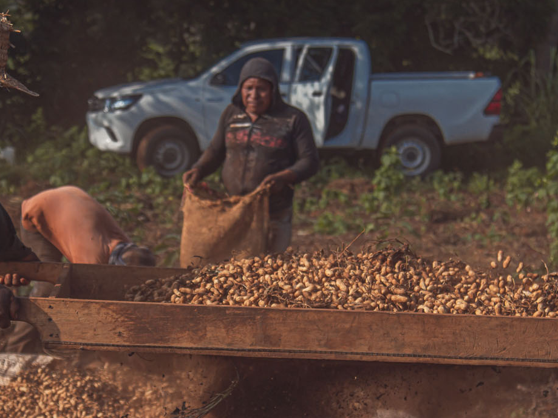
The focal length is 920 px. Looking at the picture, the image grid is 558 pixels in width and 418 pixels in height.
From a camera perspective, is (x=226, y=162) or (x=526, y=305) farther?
(x=226, y=162)

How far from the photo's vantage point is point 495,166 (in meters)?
11.9

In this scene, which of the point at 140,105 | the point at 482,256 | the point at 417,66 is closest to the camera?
the point at 482,256

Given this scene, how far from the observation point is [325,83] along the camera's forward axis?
10.8 m

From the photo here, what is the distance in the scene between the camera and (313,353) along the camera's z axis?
2.70m

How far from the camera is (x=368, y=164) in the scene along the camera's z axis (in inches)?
454

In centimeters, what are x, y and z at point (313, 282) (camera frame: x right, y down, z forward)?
(12, 25, 311)

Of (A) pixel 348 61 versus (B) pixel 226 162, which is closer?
(B) pixel 226 162

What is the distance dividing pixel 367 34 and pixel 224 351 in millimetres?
11010

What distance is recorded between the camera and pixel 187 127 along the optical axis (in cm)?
1050

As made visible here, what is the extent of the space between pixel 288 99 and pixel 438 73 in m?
1.88

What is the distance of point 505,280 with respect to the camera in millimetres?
3198

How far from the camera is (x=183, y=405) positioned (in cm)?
320

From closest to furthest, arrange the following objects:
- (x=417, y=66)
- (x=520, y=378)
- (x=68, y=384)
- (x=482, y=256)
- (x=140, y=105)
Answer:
(x=520, y=378), (x=68, y=384), (x=482, y=256), (x=140, y=105), (x=417, y=66)

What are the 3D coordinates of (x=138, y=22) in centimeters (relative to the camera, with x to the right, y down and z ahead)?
(-190, -252, 1282)

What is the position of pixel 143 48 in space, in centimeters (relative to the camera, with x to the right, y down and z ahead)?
(-188, -221, 1306)

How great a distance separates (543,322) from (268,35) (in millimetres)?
10839

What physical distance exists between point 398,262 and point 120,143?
24.8 ft

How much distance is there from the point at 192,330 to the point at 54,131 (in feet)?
32.6

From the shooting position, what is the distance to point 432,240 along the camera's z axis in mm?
8145

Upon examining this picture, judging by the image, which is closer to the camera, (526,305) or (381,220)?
(526,305)

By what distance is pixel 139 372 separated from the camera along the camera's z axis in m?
4.51

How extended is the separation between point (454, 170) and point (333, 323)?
29.5 ft
